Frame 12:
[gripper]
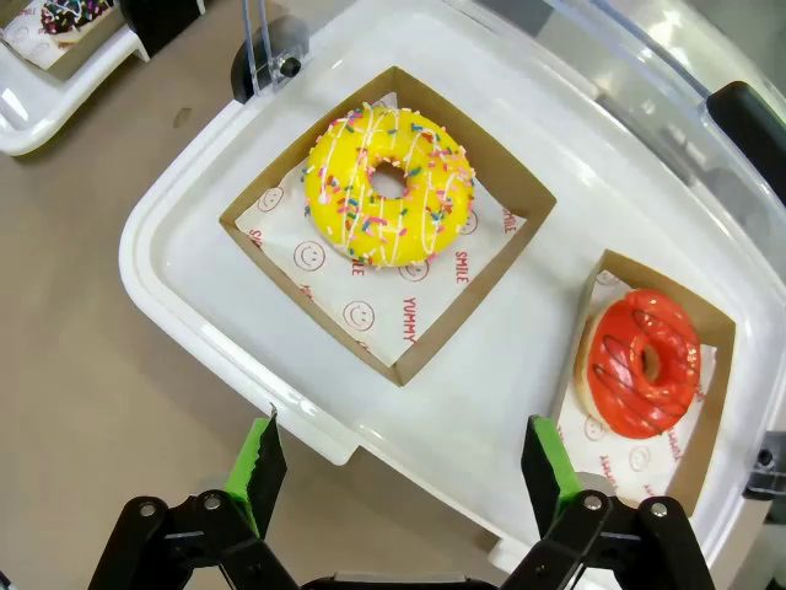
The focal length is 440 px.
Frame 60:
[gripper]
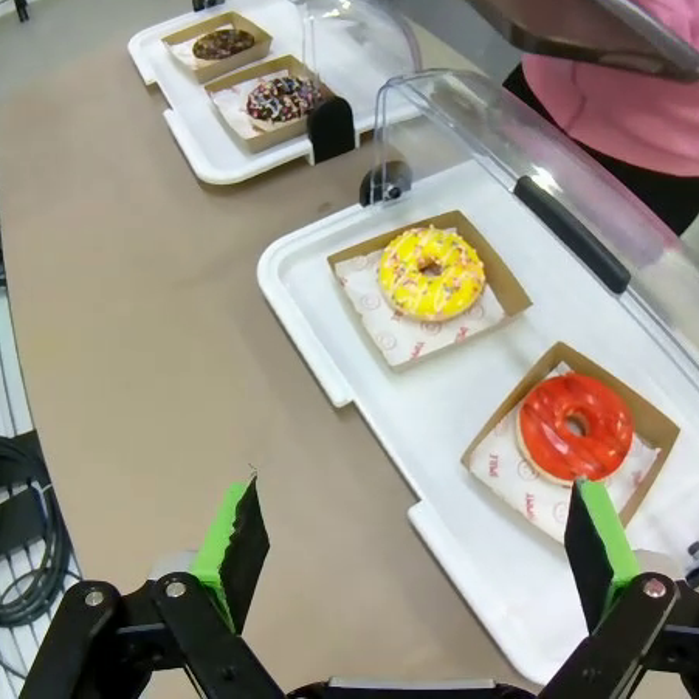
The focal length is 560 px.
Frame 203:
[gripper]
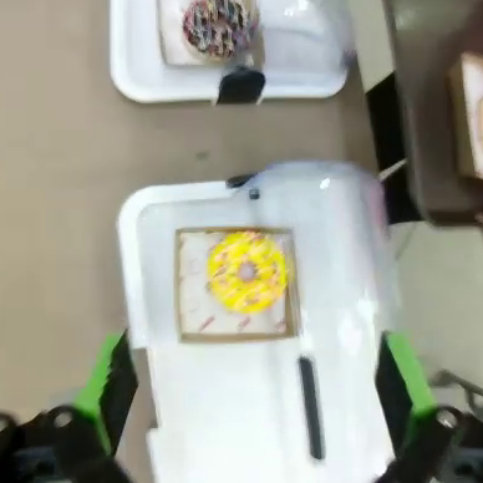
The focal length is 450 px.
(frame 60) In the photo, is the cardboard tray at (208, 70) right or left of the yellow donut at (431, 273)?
Left.
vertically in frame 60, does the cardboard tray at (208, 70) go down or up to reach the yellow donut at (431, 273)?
Down.
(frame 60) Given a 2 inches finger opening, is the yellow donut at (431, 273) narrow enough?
No.
